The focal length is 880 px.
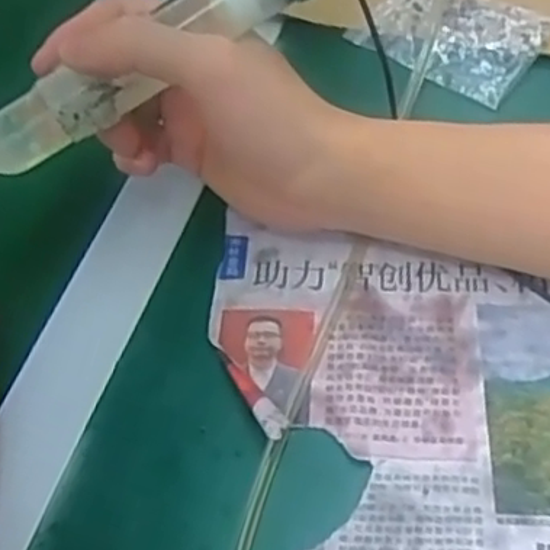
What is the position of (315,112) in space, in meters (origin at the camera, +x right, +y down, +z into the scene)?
(0.017, -0.067, 0.359)

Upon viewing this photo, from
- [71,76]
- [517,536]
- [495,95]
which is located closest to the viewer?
[517,536]

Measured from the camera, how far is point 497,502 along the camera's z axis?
31.9 centimetres

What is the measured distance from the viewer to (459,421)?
1.116 feet

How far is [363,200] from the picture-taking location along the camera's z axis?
14.28 inches

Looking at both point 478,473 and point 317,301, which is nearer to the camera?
point 478,473

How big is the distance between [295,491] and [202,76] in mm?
160

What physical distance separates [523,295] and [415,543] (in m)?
0.121

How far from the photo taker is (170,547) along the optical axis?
0.318 meters

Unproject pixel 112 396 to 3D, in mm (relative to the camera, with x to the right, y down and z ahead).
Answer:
(-66, 50, 358)

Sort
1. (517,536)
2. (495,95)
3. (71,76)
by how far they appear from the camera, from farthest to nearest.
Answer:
1. (495,95)
2. (71,76)
3. (517,536)

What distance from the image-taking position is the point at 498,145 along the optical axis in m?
0.356

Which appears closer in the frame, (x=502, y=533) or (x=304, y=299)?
(x=502, y=533)

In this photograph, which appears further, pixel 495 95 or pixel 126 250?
pixel 495 95

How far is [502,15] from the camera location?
47.8 centimetres

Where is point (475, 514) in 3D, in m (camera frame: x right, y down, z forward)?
(0.072, 0.086, 0.316)

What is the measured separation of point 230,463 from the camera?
1.101 feet

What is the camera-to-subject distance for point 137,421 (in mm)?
351

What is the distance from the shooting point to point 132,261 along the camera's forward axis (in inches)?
15.73

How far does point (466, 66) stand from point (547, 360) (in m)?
0.181

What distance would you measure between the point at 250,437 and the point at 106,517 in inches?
2.39

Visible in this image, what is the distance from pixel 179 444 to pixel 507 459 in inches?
4.93

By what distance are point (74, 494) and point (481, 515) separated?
5.95 inches
